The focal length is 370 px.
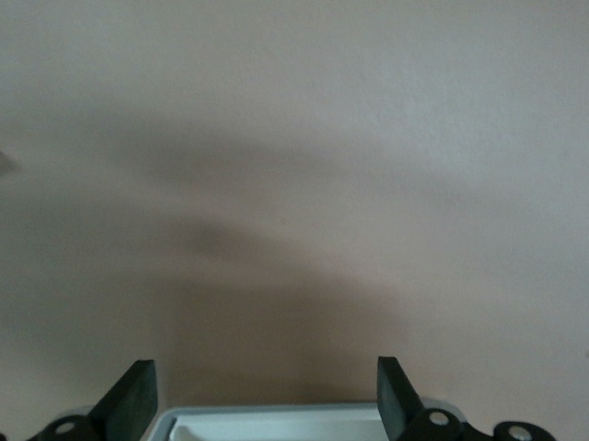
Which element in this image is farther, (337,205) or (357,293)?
(357,293)

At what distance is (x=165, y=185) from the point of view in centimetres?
30.9

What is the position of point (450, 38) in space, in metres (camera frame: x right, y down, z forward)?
(0.118, -0.137, 0.282)

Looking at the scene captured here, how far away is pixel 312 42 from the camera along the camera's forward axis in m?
0.282

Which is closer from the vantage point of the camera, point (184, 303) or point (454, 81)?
point (454, 81)

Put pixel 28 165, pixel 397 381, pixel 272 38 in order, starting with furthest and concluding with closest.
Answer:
1. pixel 28 165
2. pixel 272 38
3. pixel 397 381

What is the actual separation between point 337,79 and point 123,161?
0.603ft

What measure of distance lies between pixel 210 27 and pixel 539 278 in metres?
0.347

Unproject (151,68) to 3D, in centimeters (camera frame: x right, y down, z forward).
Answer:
(-11.0, -11.7, 28.6)

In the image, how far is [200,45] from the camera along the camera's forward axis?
0.926 feet

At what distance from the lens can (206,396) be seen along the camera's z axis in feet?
1.184

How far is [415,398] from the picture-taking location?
4.59 inches

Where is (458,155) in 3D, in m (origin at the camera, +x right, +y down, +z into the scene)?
(0.133, -0.053, 0.304)

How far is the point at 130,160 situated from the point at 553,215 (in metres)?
0.357

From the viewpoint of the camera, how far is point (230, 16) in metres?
0.277

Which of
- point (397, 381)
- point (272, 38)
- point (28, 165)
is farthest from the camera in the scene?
point (28, 165)

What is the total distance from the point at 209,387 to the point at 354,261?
0.615 ft

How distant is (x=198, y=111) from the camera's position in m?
0.294

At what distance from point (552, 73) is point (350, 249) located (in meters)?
0.208

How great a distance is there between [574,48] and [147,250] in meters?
0.376

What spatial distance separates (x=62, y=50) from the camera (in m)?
0.282

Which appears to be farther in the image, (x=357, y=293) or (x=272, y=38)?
(x=357, y=293)

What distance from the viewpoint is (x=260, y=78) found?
0.946ft
